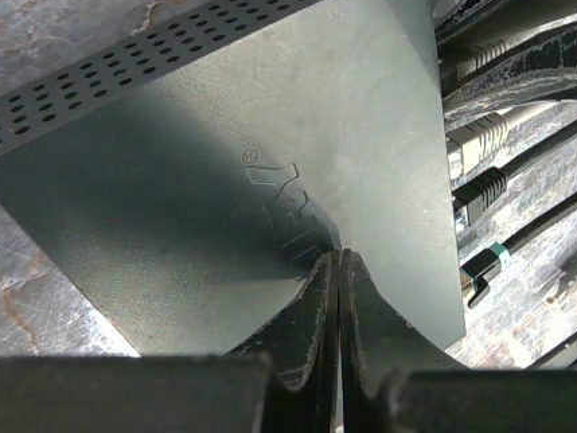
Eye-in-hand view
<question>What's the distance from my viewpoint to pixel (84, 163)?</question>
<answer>10.3 centimeters</answer>
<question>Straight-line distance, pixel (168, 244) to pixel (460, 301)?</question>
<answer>12.1 centimeters</answer>
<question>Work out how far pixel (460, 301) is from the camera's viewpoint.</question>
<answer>19.6 centimeters</answer>
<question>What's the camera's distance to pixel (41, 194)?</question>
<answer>10.3 centimeters</answer>
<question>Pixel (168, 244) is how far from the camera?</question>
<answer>12.1 centimeters</answer>
